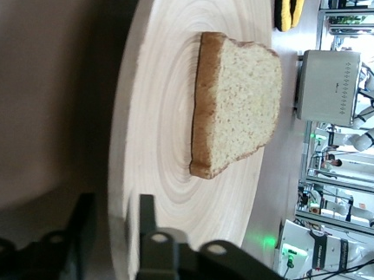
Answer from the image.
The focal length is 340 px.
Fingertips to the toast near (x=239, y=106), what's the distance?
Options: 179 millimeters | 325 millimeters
179 millimeters
